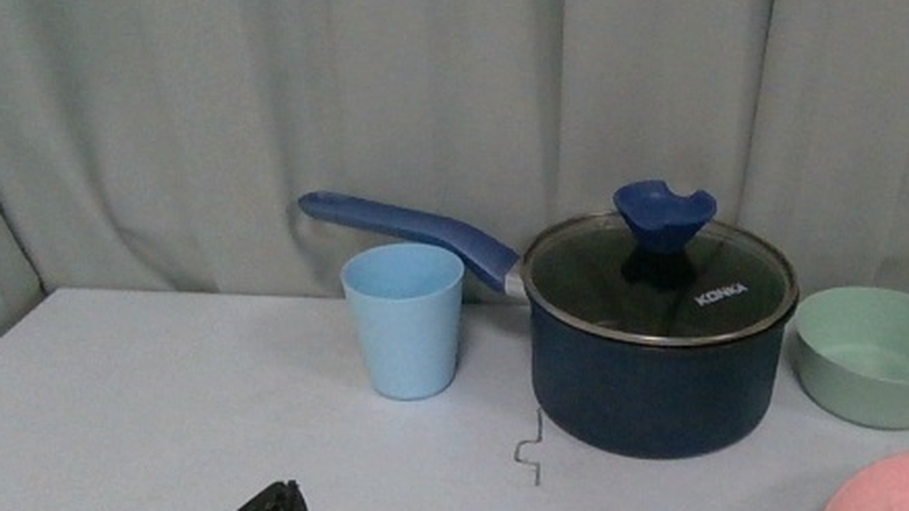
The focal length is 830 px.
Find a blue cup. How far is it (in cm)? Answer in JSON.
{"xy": [394, 346], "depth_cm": 51.9}
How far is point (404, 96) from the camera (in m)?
0.539
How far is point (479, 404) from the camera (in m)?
0.552
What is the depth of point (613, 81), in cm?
52.5
